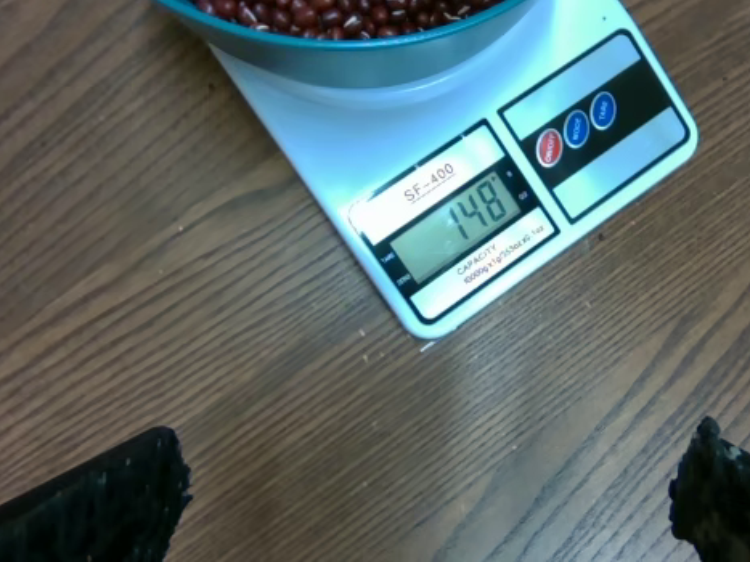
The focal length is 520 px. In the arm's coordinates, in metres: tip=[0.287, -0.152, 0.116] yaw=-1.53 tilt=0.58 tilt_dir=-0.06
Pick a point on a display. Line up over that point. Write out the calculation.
Display: at (469, 217)
Going straight down, the gripper lands at: (418, 389)
Gap right in the picture ≈ 0.019 m
Gap up in the picture ≈ 0.069 m
Picture right, in the arm's axes = (cos(yaw), sin(yaw)) = (cos(-1.53), sin(-1.53)) = (0.041, -0.999)
Picture up, in the arm's axes = (-sin(yaw), cos(yaw)) = (0.999, 0.041)
Move = gap right × picture right + gap up × picture up = 0.019 × (0.041, -0.999) + 0.069 × (0.999, 0.041) = (0.070, -0.016) m
Target = tip + move = (0.287, -0.152) + (0.070, -0.016) = (0.357, -0.168) m
Distance to move = √(0.070² + (-0.016)²) = 0.072 m
Lined up before moving (within 0.02 m)? 0.072 ≥ 0.02, so no
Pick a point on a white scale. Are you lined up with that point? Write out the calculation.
White scale: at (466, 167)
Going straight down, the gripper lands at: (418, 389)
Gap right in the picture ≈ 0.017 m
Gap up in the picture ≈ 0.089 m
Picture right, in the arm's axes = (cos(yaw), sin(yaw)) = (cos(-1.53), sin(-1.53)) = (0.041, -0.999)
Picture up, in the arm's axes = (-sin(yaw), cos(yaw)) = (0.999, 0.041)
Move = gap right × picture right + gap up × picture up = 0.017 × (0.041, -0.999) + 0.089 × (0.999, 0.041) = (0.090, -0.013) m
Target = tip + move = (0.287, -0.152) + (0.090, -0.013) = (0.377, -0.165) m
Distance to move = √(0.090² + (-0.013)²) = 0.091 m
Lined up (within 0.02 m)? 0.091 ≥ 0.02, so no
